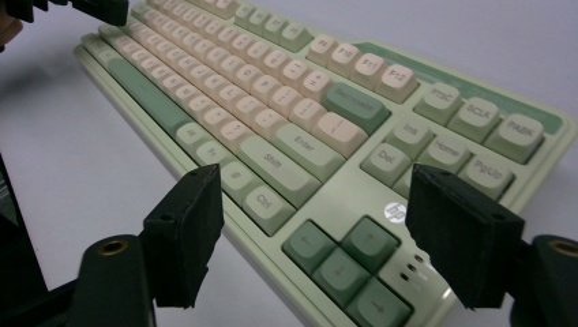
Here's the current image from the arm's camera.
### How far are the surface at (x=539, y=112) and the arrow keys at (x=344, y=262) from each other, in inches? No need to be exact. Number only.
5

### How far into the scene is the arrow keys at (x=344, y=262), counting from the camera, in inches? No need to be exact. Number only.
5

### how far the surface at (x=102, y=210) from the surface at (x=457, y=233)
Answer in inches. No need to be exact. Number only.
8

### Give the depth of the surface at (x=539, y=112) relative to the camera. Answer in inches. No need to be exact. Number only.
6

